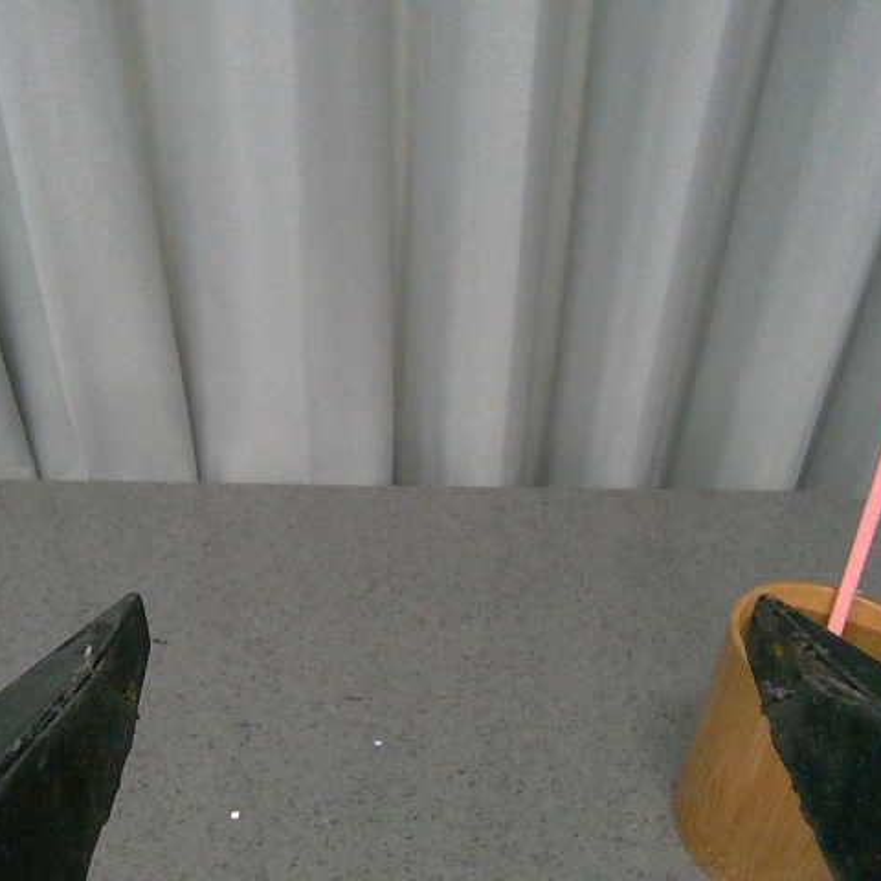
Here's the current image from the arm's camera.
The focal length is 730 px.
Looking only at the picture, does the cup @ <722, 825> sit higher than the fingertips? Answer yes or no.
no
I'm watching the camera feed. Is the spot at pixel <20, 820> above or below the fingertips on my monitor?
below
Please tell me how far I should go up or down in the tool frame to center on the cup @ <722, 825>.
0.246 meters down
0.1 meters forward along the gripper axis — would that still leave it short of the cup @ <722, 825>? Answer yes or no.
yes
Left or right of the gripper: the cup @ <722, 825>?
right
